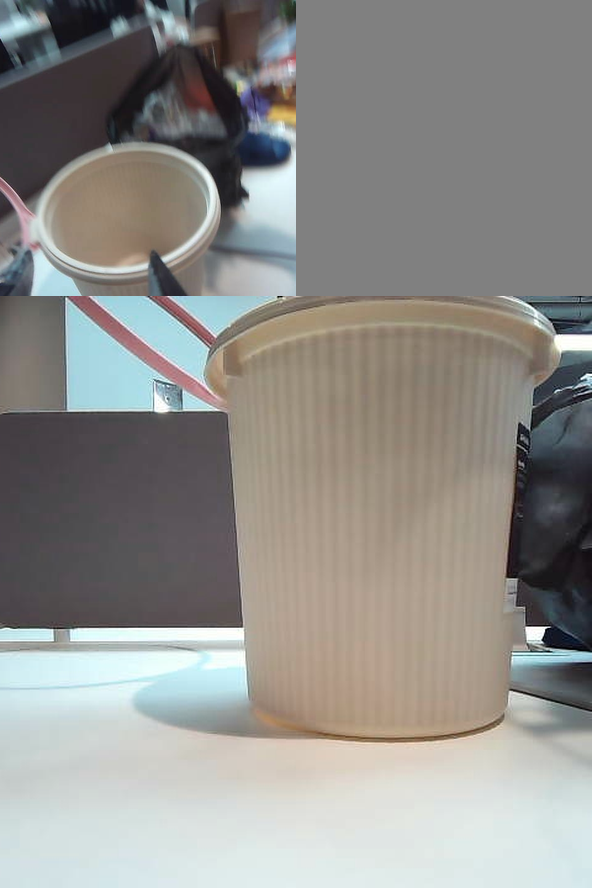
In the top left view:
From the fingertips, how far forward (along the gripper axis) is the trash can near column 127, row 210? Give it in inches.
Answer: approximately 13.6in
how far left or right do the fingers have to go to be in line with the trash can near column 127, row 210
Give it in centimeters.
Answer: 2.6cm to the right
